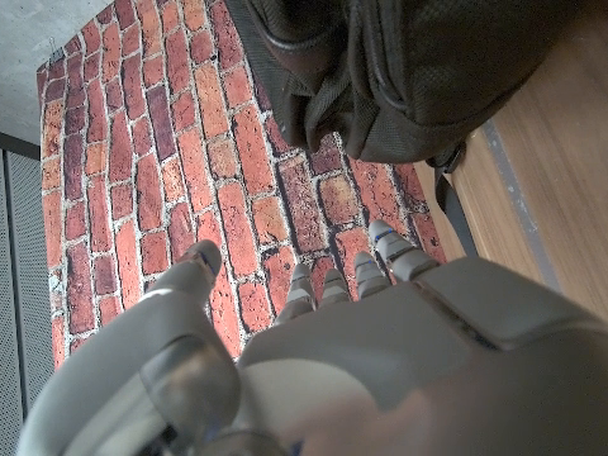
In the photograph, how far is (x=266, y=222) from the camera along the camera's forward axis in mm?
545

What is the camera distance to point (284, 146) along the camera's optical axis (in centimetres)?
57.6

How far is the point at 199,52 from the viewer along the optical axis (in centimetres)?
69.0

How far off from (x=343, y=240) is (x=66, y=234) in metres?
0.668

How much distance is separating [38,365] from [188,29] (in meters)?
1.309

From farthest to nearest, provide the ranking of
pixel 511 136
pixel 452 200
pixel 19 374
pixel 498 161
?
pixel 19 374 > pixel 452 200 > pixel 498 161 > pixel 511 136

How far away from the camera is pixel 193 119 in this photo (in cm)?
64.6

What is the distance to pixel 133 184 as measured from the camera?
0.657m

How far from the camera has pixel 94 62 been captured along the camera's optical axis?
79.5 cm

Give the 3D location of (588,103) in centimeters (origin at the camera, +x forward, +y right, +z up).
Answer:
(15.0, 14.1, 5.7)

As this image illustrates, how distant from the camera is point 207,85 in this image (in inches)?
25.91

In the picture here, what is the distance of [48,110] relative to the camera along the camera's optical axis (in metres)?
0.784

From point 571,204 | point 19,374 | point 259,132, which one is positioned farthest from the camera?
point 19,374

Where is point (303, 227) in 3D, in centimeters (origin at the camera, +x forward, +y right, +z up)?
(53.0, -0.3, 0.1)

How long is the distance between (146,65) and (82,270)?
506mm

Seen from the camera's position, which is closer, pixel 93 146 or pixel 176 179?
pixel 176 179

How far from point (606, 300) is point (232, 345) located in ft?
1.627

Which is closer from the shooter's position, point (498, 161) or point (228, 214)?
point (498, 161)

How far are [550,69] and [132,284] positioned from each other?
696 millimetres

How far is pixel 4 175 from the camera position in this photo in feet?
3.919

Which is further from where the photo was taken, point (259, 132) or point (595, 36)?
point (259, 132)

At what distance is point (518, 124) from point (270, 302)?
1.374 feet

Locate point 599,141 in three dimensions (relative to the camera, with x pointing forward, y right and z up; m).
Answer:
(0.149, 0.146, 0.039)
